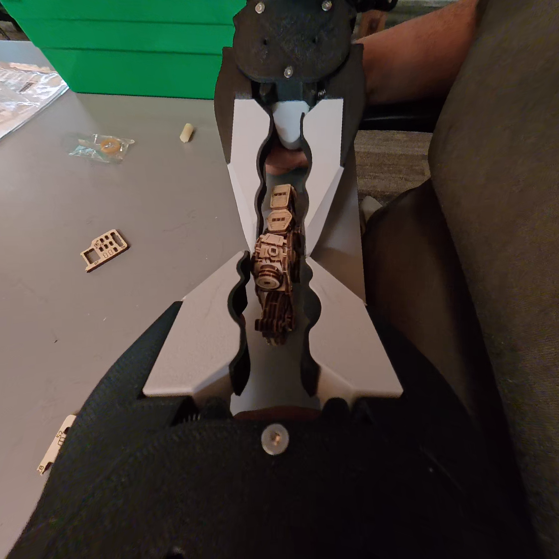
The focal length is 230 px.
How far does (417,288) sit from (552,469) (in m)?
0.102

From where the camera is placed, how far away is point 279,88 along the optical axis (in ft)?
0.502

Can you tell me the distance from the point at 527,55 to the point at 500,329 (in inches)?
5.03

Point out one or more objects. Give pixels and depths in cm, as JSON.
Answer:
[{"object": "grey table", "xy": [121, 302], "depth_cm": 18.5}, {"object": "pale peg", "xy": [187, 136], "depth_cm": 27.9}, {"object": "green crate", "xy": [136, 45], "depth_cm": 27.8}, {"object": "small brown wooden model", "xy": [273, 272], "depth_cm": 13.8}, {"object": "plastic bag", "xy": [102, 148], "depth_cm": 27.4}]

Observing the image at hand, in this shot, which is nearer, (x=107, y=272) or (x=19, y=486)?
(x=19, y=486)

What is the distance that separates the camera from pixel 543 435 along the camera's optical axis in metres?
0.077

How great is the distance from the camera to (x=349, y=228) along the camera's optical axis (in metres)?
0.219

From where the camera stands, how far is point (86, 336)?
0.566 feet

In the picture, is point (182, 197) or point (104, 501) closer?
point (104, 501)

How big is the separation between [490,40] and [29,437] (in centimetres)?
35.9

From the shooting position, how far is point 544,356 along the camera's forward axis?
8.0cm

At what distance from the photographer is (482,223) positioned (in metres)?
0.113

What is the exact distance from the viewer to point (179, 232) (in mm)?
219

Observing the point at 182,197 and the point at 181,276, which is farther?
the point at 182,197

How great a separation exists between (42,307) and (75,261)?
4.4cm

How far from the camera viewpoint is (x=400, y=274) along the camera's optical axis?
6.96 inches

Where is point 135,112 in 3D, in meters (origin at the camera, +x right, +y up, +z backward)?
(-0.194, 0.224, -0.315)

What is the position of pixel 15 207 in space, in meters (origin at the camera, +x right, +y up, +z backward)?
(-0.263, 0.072, -0.234)
